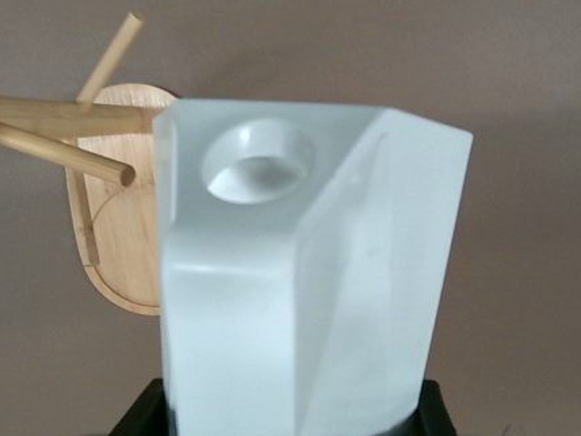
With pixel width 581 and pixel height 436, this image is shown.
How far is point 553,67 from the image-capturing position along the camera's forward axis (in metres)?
0.485

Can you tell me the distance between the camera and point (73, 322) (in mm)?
534

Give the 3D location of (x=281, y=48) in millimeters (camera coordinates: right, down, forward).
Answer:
(-8, -156, 485)

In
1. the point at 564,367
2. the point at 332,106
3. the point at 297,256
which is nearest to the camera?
the point at 297,256

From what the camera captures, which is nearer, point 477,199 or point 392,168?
point 392,168

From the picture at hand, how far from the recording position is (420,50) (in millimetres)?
484

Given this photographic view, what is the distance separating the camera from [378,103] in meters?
0.493

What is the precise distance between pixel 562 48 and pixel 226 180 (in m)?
0.497

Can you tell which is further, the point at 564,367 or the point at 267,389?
the point at 564,367

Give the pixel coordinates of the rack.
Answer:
(50, 129)

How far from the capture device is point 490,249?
1.699 ft

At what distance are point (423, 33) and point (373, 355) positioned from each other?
0.429 m

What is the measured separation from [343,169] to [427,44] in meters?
0.435

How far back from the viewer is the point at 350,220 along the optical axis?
99 millimetres

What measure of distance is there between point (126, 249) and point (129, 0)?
0.227 meters

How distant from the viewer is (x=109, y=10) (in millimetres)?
480

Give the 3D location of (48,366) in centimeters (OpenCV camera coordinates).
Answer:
(-24.4, 15.0, 54.3)

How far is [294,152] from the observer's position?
0.321ft
